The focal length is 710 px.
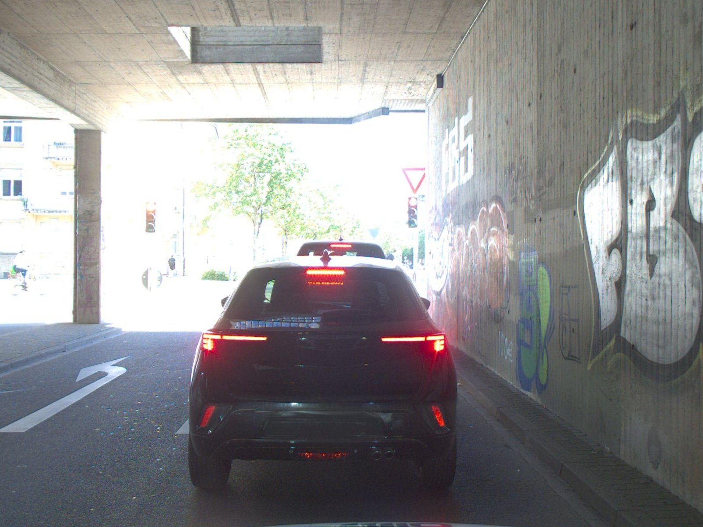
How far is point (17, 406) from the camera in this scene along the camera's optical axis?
7.29 m

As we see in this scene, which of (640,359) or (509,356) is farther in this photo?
(509,356)

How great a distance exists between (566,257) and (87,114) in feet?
36.4

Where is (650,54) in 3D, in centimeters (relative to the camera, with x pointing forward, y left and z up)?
(491, -208, 138)

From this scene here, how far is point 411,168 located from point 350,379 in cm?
1579

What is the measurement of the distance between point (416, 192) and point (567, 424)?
13.7m

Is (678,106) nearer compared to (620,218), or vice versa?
(678,106)

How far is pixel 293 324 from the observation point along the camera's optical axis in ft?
14.5

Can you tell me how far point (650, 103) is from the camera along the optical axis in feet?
16.2

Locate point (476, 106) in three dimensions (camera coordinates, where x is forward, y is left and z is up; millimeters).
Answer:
(10579, -1876, 2237)

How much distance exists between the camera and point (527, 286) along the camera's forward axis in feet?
25.9

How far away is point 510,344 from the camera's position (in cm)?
867

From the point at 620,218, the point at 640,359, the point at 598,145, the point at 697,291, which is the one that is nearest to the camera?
the point at 697,291

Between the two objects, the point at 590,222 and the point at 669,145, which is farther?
the point at 590,222

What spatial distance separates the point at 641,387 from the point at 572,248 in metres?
1.72

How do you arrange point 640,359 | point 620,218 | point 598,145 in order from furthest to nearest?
point 598,145 > point 620,218 > point 640,359

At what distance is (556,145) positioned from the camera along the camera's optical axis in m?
6.89

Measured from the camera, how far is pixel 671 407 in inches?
181

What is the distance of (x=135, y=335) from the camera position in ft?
46.6

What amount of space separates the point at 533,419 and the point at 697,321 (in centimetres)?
267

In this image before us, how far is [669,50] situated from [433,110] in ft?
34.4

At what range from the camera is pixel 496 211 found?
31.0 ft

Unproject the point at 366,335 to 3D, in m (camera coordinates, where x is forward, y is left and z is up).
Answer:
(4.33, -0.09, -0.42)
